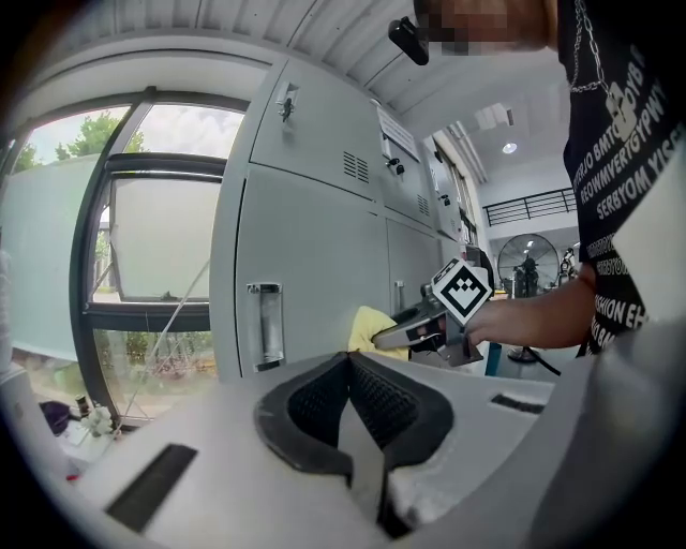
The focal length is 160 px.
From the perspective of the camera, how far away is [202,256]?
2.472 ft

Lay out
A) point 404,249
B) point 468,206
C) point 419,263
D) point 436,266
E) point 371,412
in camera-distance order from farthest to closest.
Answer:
point 468,206 > point 436,266 > point 419,263 > point 404,249 > point 371,412

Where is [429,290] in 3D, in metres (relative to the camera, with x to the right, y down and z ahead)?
(0.144, 0.029, 0.255)

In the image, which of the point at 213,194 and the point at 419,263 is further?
the point at 213,194

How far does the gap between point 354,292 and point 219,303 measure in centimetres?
20.7

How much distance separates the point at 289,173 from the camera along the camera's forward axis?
23.3cm

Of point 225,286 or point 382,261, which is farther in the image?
point 382,261

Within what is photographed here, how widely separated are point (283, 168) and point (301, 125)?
12.3 centimetres

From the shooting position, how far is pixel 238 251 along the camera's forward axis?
6.99 inches

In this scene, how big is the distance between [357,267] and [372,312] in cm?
8.6

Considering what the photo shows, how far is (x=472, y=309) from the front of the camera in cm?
18.3

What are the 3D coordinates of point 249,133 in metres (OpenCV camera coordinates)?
(-0.154, -0.227, 0.192)

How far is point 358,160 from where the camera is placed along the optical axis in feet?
1.076

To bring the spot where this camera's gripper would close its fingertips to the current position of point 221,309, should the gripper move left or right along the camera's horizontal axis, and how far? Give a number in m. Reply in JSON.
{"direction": "left", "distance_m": 0.156}

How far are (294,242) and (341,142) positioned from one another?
267 mm

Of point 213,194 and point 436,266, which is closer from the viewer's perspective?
point 436,266

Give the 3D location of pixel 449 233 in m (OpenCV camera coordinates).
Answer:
(0.445, -0.168, 0.606)

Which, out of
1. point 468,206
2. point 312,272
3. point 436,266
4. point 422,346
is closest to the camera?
point 312,272

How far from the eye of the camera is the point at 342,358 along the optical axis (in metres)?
0.100

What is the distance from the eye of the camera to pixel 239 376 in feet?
0.543

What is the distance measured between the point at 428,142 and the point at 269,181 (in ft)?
9.536

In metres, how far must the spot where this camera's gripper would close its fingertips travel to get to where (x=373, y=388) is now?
0.035

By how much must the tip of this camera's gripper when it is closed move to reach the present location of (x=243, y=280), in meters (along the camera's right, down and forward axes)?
(-0.128, -0.045, 0.067)

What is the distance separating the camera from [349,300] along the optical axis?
0.279 m

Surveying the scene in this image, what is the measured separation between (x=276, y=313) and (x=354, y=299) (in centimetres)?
13.9

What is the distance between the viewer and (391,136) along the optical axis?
42.5cm

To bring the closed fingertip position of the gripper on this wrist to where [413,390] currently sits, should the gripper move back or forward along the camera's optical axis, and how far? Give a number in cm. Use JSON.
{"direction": "back", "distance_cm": 5.1}
